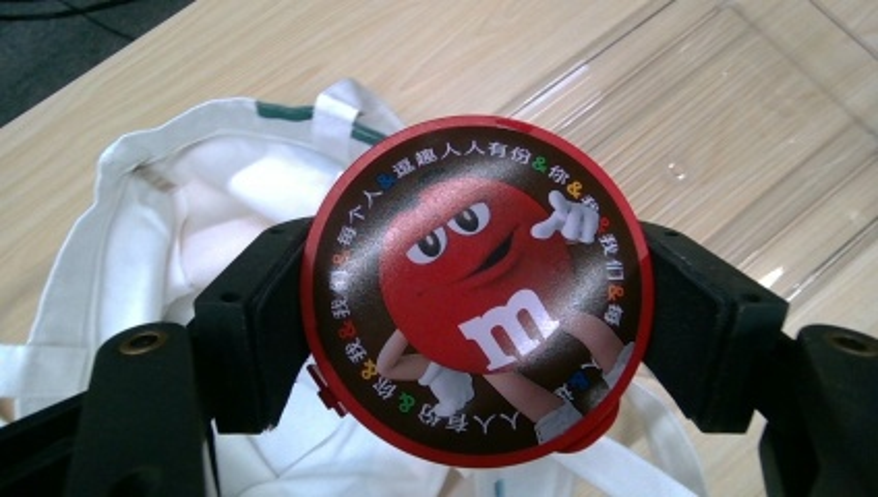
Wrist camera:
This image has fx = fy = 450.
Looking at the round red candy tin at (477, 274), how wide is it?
Roughly 2.5 in.

